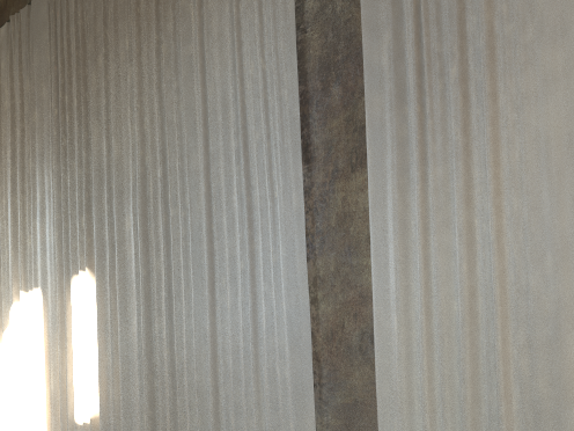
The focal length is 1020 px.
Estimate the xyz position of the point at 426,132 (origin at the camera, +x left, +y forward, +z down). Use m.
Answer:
(-1.26, 9.43, -0.72)

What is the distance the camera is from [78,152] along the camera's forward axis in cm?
1424

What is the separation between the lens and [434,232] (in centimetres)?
907

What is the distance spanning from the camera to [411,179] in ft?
31.3

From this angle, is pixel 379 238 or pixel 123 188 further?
pixel 123 188

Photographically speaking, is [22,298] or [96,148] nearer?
[96,148]

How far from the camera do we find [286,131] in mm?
10936

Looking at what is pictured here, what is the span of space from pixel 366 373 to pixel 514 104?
2.86 meters

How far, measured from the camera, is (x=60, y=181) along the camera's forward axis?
1462 centimetres

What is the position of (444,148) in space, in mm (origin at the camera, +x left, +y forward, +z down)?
(-1395, 9214, -570)

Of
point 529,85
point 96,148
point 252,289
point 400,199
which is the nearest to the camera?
point 529,85

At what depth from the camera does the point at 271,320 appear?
1070 cm

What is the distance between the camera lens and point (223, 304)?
37.4ft

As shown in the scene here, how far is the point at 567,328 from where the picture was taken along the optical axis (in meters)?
7.90

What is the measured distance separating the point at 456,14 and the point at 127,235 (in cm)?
553

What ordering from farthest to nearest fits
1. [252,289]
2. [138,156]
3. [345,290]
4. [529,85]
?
[138,156] > [252,289] > [345,290] > [529,85]

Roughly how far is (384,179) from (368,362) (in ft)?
5.69

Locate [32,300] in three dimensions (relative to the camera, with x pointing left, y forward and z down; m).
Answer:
(3.71, 14.92, 1.24)

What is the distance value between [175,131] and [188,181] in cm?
73

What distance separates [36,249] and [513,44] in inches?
334

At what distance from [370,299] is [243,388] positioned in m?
1.93

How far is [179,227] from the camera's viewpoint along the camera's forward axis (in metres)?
12.2

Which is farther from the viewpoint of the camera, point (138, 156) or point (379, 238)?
point (138, 156)
